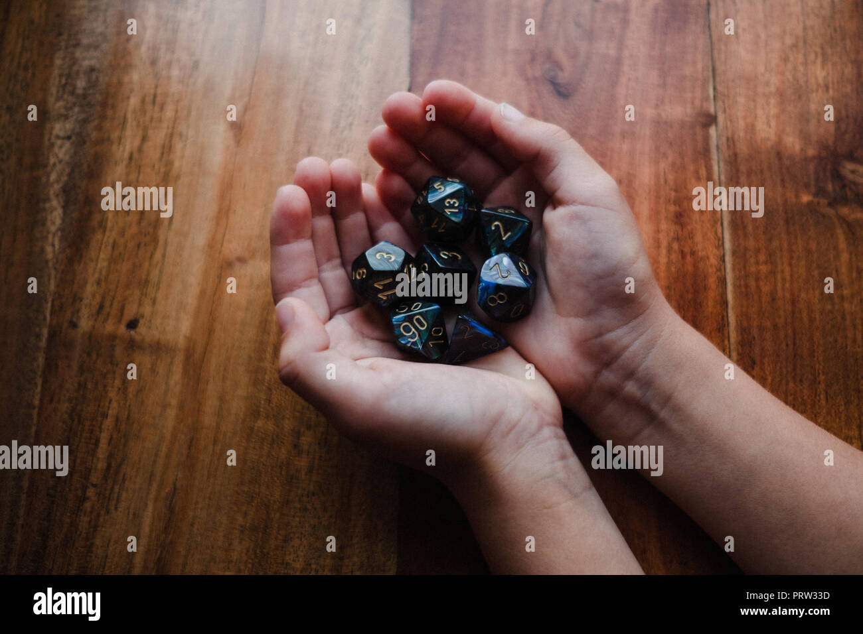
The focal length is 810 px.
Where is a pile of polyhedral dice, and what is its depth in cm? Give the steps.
Pixel: (445, 257)
Edge pixels: (399, 347), (500, 207)
Size in pixels = √((500 - 399)² + (347 - 207)²) = 173 px
Physical size ≈ 5.6 cm
Depth = focal length × physical size / size in pixels = 810 × 5.6 / 173 = 26.2 cm
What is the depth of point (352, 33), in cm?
29.9
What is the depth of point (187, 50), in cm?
30.1
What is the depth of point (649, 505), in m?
0.268
